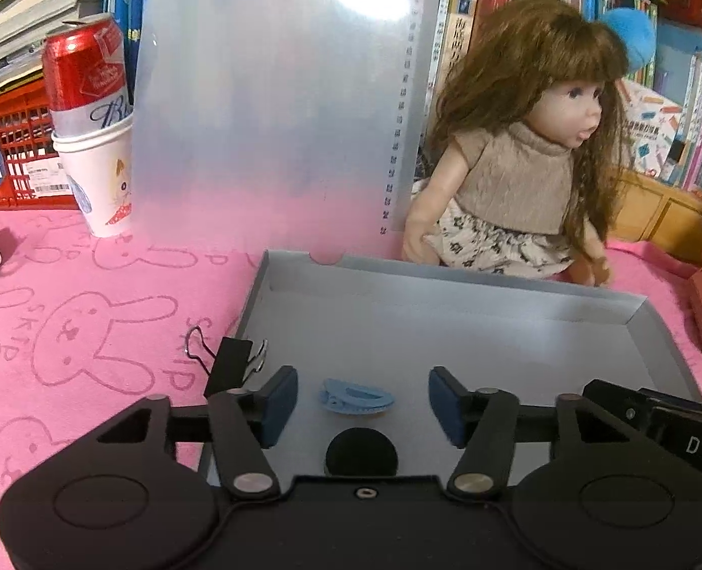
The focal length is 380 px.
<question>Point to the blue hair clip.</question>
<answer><355, 397></answer>
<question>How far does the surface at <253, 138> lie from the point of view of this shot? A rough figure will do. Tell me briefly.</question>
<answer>0.26 metres or so.</answer>
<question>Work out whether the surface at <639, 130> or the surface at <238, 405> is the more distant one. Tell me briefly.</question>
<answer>The surface at <639, 130>.</answer>
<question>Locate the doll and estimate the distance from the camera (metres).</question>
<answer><519, 167>, 0.25 metres</answer>
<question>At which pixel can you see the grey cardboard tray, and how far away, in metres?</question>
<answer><468, 318>, 0.24 metres</answer>
